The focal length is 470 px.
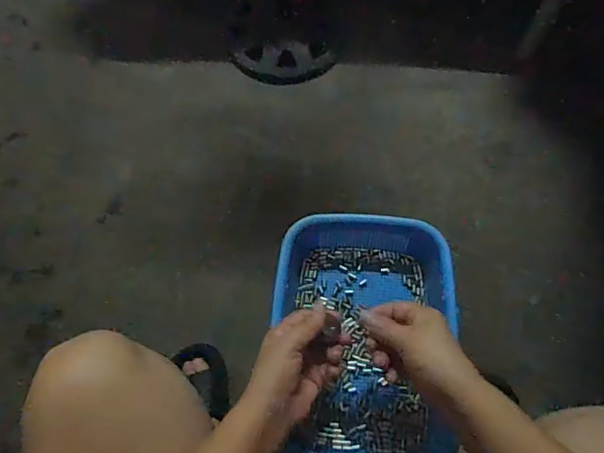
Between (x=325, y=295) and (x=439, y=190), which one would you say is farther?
(x=439, y=190)

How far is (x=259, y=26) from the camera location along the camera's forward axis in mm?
1031

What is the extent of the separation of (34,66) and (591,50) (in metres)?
1.21

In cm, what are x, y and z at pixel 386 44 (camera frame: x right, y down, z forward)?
(19.8, -42.4, 107.2)

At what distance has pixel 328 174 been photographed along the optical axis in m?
1.00

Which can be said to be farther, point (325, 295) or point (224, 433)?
point (325, 295)

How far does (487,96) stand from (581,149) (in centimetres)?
23.3

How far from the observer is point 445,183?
1009 mm

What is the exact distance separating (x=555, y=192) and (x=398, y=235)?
486mm

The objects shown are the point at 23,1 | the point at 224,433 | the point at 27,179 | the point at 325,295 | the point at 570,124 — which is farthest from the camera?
the point at 23,1

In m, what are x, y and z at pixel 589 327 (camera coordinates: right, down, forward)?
(0.510, 0.179, 0.812)

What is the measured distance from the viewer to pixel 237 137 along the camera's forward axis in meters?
1.01

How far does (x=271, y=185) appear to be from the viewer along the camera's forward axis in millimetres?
1010

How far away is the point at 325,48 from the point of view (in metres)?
1.07

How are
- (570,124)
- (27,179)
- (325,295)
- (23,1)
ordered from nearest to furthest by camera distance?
1. (325,295)
2. (570,124)
3. (27,179)
4. (23,1)

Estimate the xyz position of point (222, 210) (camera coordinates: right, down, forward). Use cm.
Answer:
(-17.1, -3.4, 101.0)

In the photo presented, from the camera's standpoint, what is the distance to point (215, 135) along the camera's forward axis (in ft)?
3.31

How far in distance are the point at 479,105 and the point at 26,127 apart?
1.02 m

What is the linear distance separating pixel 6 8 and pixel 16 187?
1.488 feet

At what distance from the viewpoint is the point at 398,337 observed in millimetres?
442

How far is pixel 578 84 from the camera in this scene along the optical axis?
912 millimetres

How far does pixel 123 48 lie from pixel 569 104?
1001 millimetres
